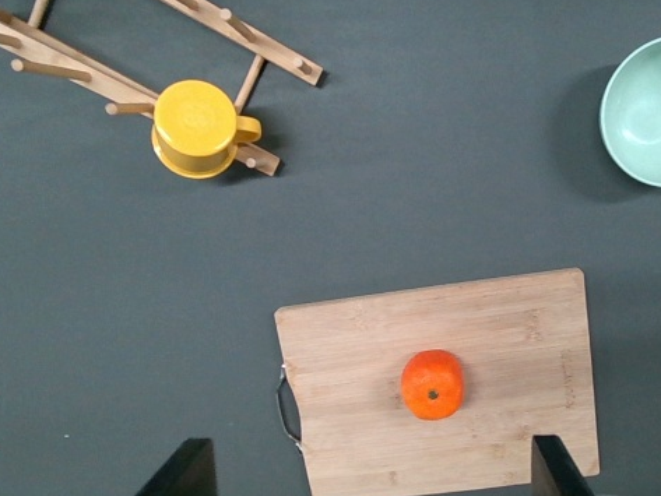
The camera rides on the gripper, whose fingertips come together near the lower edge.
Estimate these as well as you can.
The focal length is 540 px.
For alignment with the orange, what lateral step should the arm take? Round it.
3 cm right
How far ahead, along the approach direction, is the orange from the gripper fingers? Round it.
approximately 36 cm
